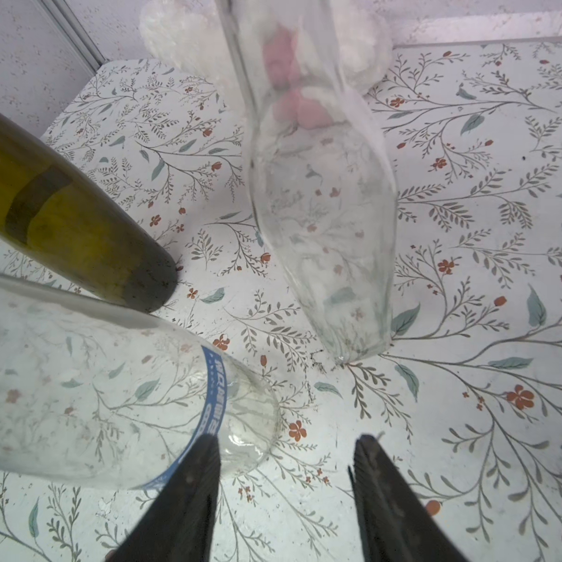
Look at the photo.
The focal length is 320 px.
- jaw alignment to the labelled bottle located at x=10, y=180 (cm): left by 19.1, up by 4.6
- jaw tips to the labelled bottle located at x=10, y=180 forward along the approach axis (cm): 15.6
